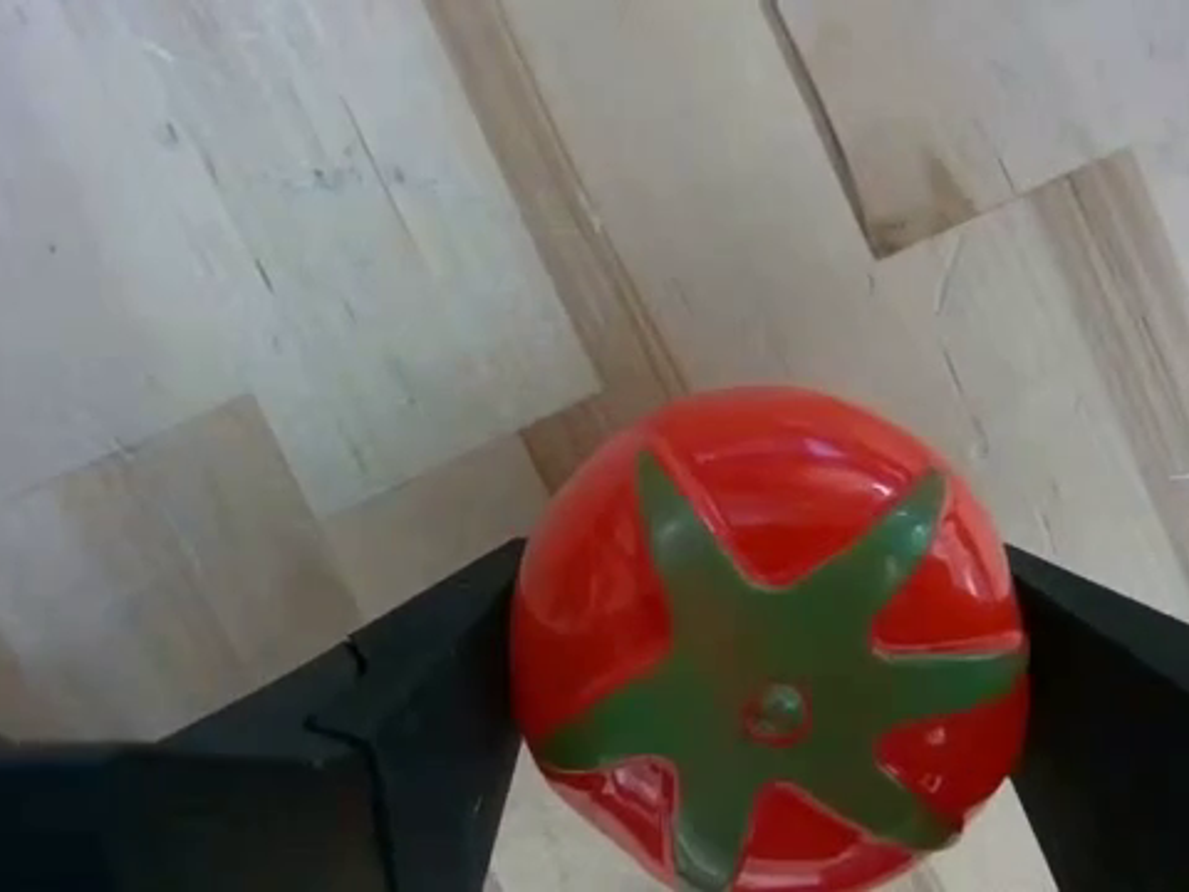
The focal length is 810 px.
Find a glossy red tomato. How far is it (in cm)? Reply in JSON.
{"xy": [774, 695], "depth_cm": 7.1}
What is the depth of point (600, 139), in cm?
11.4
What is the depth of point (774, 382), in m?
0.117
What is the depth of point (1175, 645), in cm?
7.2
